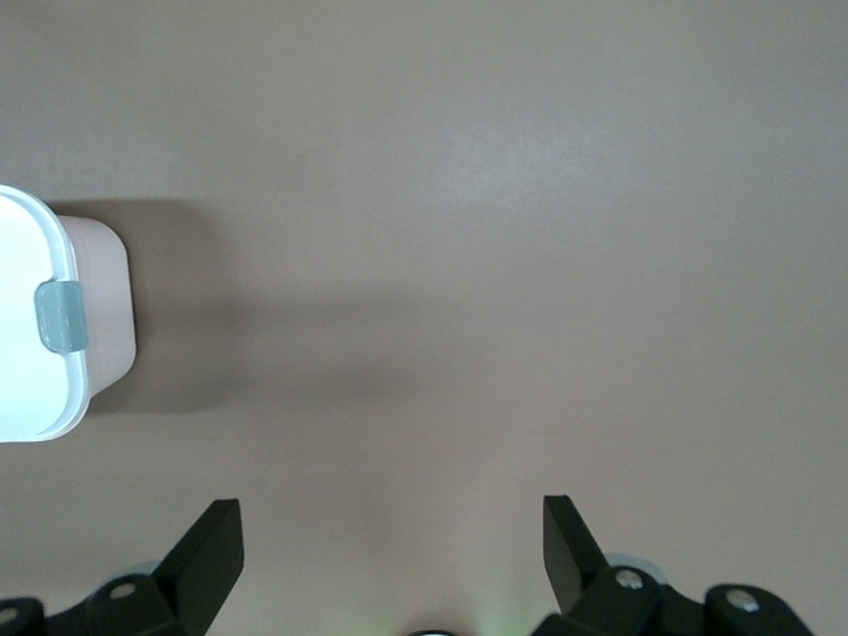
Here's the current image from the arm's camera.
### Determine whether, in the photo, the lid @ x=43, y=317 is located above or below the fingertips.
above

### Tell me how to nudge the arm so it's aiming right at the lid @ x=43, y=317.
left 32.8 cm, up 2.9 cm

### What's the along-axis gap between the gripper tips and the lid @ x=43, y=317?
about 29.6 cm

